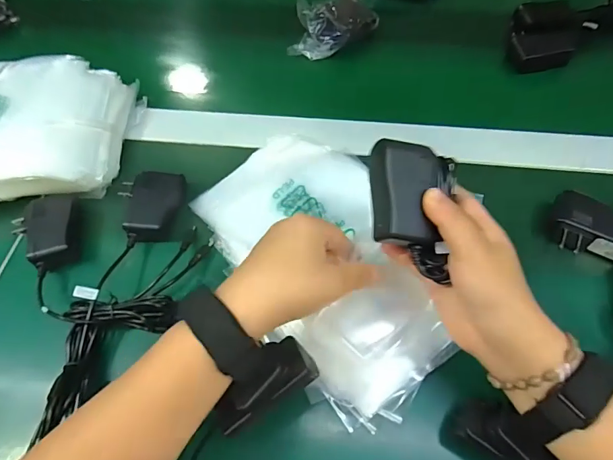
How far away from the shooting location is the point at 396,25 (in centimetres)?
57.7

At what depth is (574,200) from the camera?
1.240ft

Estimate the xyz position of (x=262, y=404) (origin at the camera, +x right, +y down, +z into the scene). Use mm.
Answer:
(-27, 111, 270)

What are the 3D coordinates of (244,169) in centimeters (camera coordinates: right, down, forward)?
(-6.5, -6.4, 44.1)

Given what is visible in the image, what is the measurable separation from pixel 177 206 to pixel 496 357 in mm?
315

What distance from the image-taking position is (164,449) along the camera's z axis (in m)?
0.256

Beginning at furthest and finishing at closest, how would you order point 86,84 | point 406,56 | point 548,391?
point 406,56
point 86,84
point 548,391

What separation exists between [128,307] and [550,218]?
0.392 m

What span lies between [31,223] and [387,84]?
0.506 meters

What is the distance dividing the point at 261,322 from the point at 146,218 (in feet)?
0.686

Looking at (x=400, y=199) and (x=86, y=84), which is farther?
(x=86, y=84)

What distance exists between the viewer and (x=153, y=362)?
25.4cm

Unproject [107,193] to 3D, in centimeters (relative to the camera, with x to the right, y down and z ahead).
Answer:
(-21.4, -4.0, 45.3)

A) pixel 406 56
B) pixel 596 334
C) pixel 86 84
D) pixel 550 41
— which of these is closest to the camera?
pixel 596 334

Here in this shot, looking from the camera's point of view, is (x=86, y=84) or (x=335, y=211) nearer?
(x=335, y=211)

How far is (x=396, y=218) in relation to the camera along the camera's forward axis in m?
0.277

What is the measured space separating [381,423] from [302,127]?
0.314 m

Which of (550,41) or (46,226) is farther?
(550,41)

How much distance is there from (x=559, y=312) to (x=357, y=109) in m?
0.419

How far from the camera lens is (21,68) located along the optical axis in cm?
45.7

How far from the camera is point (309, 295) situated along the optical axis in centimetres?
27.2

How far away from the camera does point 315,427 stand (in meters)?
0.316

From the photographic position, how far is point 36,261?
1.281 feet
